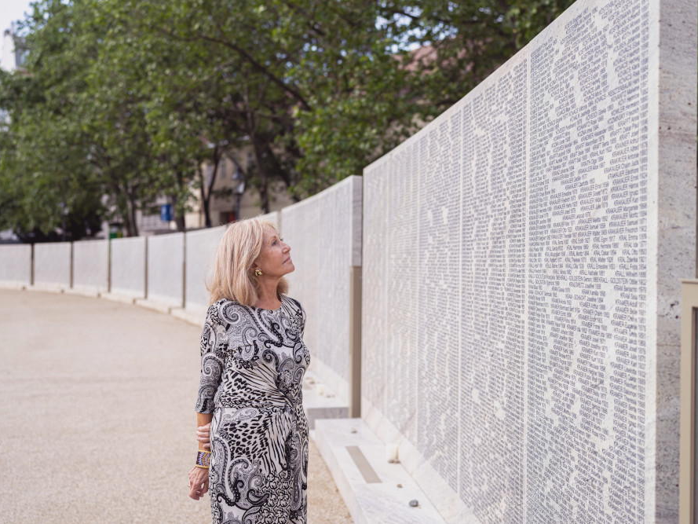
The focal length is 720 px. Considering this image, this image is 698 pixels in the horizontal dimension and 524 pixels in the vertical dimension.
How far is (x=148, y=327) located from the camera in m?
16.4

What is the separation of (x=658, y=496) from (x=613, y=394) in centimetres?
31

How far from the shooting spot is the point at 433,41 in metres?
15.1

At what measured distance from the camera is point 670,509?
1857 mm

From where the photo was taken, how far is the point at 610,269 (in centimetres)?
209

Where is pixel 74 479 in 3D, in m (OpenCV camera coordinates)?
(-2.00, 1.59, 5.26)

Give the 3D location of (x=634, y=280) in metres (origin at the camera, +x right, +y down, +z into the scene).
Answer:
(0.78, 0.05, 1.96)

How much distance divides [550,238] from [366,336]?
3812 mm

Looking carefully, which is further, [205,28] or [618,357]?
[205,28]

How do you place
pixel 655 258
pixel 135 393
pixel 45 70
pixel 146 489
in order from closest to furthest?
1. pixel 655 258
2. pixel 146 489
3. pixel 135 393
4. pixel 45 70

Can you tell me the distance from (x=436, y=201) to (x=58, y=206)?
103ft

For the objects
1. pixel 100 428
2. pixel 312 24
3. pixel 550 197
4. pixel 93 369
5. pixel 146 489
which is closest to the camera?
pixel 550 197

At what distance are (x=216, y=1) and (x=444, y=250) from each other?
1662cm

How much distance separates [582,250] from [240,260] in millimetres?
1353

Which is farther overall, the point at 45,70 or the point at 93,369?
the point at 45,70

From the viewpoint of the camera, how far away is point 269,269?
2980 mm

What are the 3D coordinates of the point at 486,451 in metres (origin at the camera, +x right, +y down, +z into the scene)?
(0.60, 0.83, 3.13)

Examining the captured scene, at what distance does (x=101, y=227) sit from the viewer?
179 ft

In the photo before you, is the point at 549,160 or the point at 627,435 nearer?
the point at 627,435

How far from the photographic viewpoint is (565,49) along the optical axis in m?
2.46

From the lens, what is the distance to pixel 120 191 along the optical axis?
32896 mm

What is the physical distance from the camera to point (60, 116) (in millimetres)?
30467

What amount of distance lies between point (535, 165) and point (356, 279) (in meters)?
3.85
